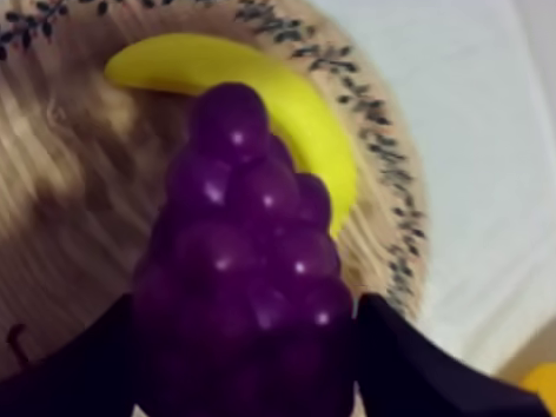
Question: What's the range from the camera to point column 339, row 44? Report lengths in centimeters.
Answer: It's 24.0 cm away.

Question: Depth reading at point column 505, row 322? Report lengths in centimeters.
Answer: Around 32.7 cm.

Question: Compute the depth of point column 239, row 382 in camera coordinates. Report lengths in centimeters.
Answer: It's about 10.0 cm away.

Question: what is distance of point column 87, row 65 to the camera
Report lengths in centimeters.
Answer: Around 19.4 cm.

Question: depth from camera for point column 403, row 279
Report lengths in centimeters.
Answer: I'd say 26.6 cm.

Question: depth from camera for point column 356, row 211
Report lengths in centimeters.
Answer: It's about 25.4 cm away.

